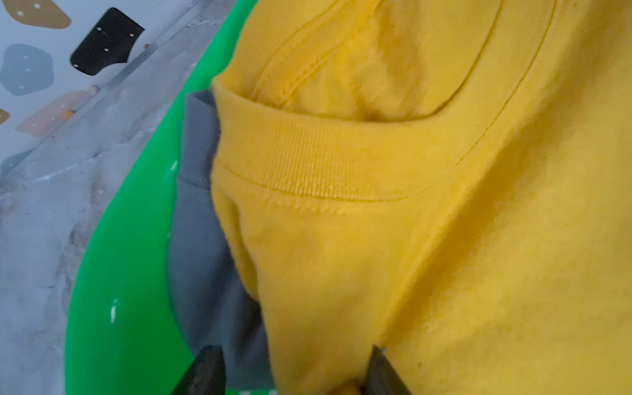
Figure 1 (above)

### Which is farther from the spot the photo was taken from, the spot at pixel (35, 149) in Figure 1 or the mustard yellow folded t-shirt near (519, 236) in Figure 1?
the spot at pixel (35, 149) in Figure 1

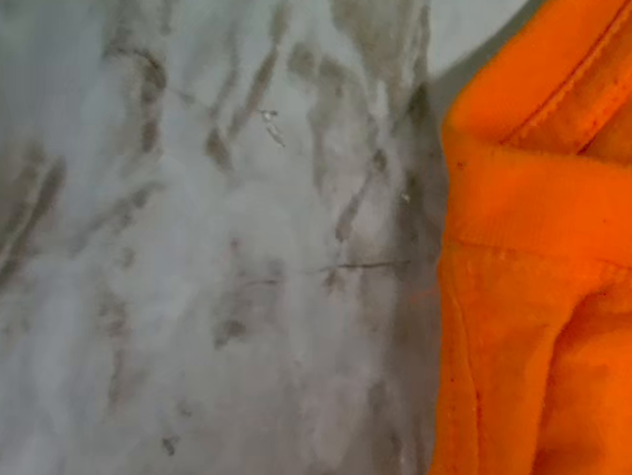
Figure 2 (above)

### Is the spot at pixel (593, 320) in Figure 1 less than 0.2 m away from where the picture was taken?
yes

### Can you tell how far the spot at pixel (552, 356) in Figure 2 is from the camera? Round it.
approximately 0.11 m

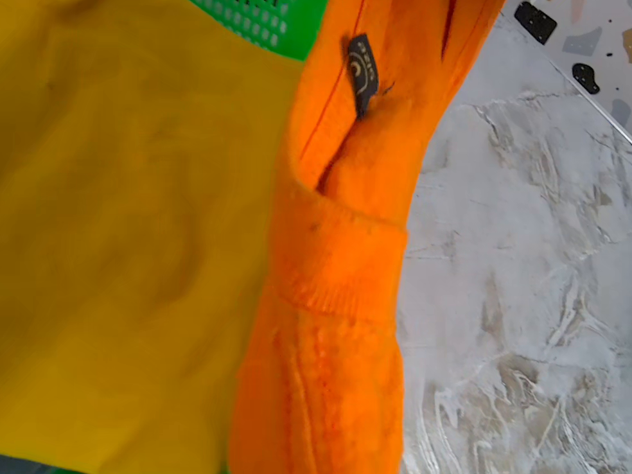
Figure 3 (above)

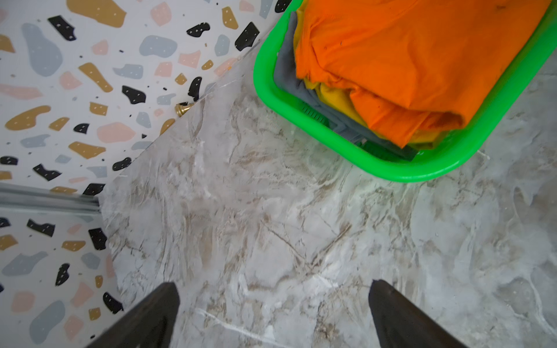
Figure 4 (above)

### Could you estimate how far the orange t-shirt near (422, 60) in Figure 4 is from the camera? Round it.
approximately 0.20 m

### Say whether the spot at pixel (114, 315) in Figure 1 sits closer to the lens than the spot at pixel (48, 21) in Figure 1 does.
yes

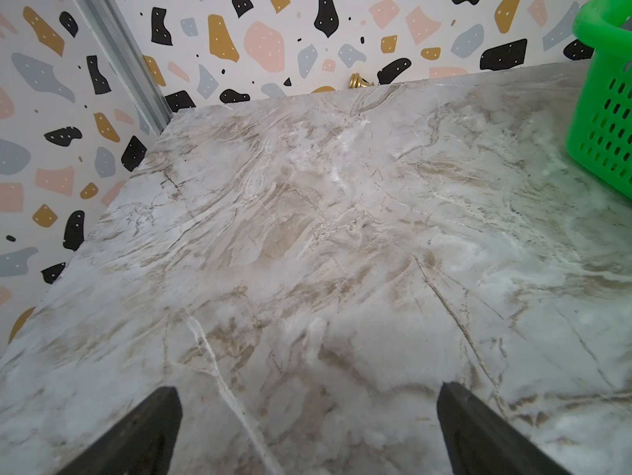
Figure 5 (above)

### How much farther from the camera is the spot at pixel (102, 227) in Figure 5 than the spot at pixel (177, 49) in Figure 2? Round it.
0.13 m

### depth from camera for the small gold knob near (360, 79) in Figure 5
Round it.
approximately 0.40 m

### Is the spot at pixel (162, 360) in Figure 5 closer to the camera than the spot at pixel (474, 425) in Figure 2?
no

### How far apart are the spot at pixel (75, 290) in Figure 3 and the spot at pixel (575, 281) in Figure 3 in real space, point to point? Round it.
approximately 0.43 m

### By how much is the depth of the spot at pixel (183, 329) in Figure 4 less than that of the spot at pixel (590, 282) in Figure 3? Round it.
0.10 m

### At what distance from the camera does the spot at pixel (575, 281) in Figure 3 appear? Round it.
approximately 0.42 m

